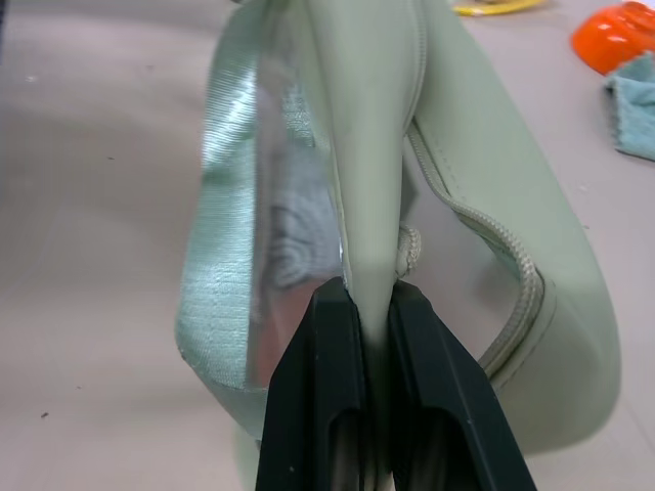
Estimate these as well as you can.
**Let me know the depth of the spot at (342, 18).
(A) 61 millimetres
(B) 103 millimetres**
(B) 103 millimetres

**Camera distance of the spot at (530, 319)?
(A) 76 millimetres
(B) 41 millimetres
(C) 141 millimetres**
(A) 76 millimetres

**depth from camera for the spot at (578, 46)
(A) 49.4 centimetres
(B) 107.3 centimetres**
(A) 49.4 centimetres

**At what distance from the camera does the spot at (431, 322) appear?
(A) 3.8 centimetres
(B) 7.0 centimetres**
(B) 7.0 centimetres

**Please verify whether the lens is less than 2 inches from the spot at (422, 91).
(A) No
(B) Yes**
(A) No

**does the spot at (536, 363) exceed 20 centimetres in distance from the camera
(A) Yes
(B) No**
(B) No

